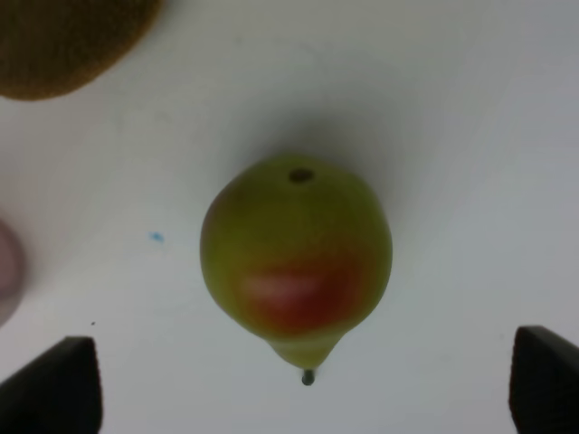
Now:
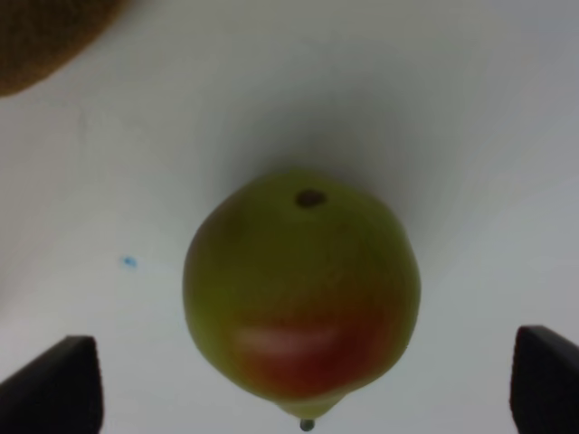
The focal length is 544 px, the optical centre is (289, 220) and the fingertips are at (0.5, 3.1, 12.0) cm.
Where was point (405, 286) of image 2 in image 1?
[377, 243]
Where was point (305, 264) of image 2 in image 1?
[295, 226]
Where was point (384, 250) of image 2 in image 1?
[360, 216]
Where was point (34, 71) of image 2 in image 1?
[84, 75]
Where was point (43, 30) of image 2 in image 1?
[92, 42]
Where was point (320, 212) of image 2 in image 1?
[309, 186]
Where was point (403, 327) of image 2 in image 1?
[376, 277]
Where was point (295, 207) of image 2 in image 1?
[288, 182]
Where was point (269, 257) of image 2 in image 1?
[266, 220]
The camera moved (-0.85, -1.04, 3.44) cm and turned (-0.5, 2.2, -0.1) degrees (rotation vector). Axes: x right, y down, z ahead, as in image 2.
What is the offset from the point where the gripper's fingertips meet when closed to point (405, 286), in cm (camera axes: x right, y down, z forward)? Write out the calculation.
Match in image 1: (377, 243)
Lens distortion: small
Corrected for the turn = (377, 243) rotated by (0.5, -2.2, 0.1) degrees = (356, 238)
Parallax in x = 356 - 405 = -49 px
Pixels from centre = 356 - 289 = 67 px
Depth = (focal length * move right - pixels from centre * move ahead) / parallax = (544 * (-0.85) - 67 * 3.44) / (-49) = (-462.4 - 230.48) / (-49) = -692.88 / (-49) = 14.1 cm
Right of the camera = (x - centre x) * depth / focal length = (405 - 289) * 14.1 / 544 = 3.0 cm
Down from the camera = (y - centre y) * depth / focal length = (286 - 220) * 14.1 / 544 = 1.7 cm
From the fingertips = (right, down, depth) - fingertips = (3.0, 1.7, 14.1) - (0.5, 3.1, 12.0) = (2.5, -1.4, 2.1) cm
Would the fingertips close on that exact spot? no
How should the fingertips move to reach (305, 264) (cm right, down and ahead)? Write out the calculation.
Match in image 1: (295, 226)
Lens distortion: small
Corrected for the turn = (295, 226) rotated by (0.5, -2.2, 0.1) degrees = (274, 221)
Parallax in y = 221 - 264 = -43 px
Pixels from centre = 221 - 220 = 1 px
Depth = (focal length * move down - pixels from centre * move ahead) / parallax = (544 * (-1.04) - 1 * 3.44) / (-43) = (-565.76 - 3.44) / (-43) = -569.2 / (-43) = 13.2 cm
Right of the camera = (x - centre x) * depth / focal length = (305 - 289) * 13.2 / 544 = 0.4 cm
Down from the camera = (y - centre y) * depth / focal length = (264 - 220) * 13.2 / 544 = 1.1 cm
From the fingertips = (right, down, depth) - fingertips = (0.4, 1.1, 13.2) - (0.5, 3.1, 12.0) = (-0.1, -2.0, 1.2) cm
Would the fingertips close on that exact spot? no
